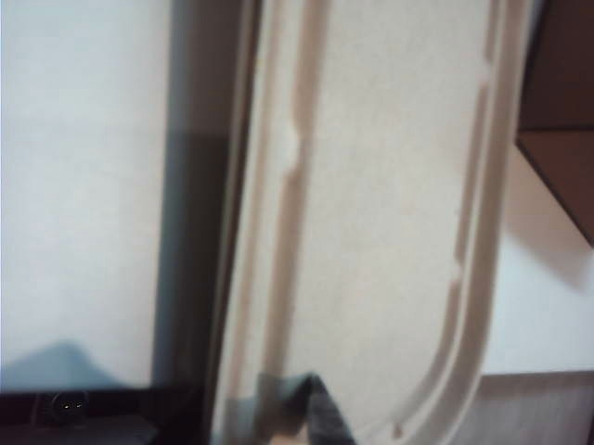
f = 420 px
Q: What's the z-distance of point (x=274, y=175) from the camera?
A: 0.102m
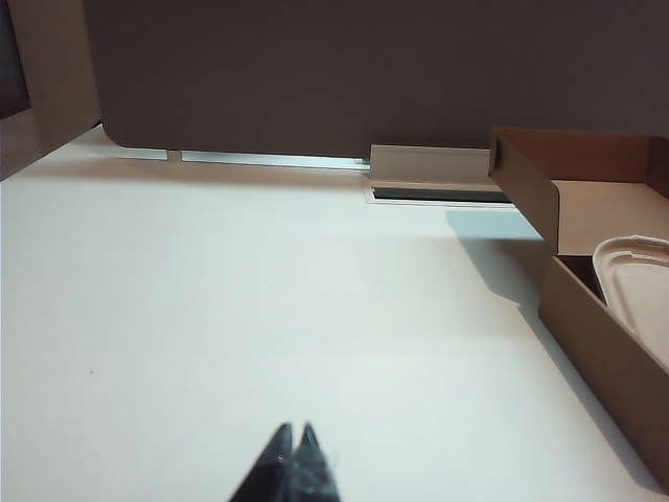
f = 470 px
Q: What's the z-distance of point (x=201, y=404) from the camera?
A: 0.319m
